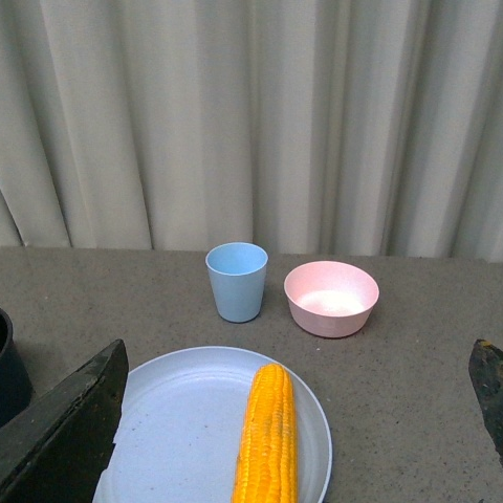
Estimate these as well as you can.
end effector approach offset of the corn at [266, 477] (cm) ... 11.0
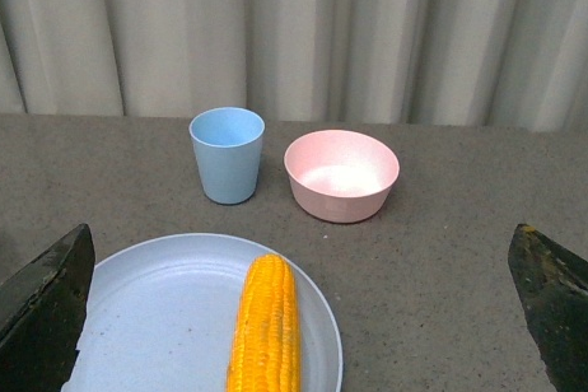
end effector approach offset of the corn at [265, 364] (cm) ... 12.9
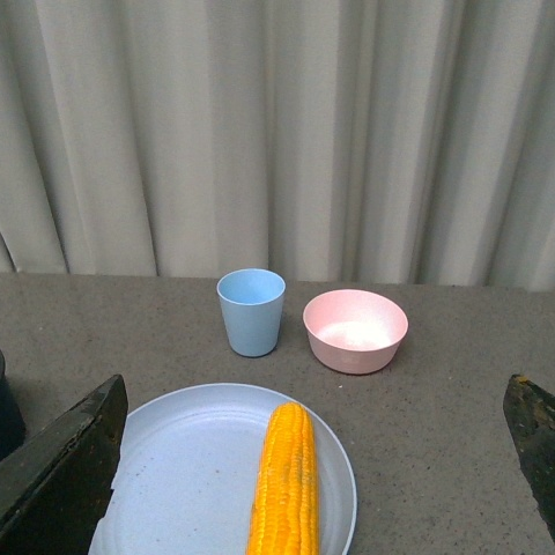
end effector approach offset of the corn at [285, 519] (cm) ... 11.5
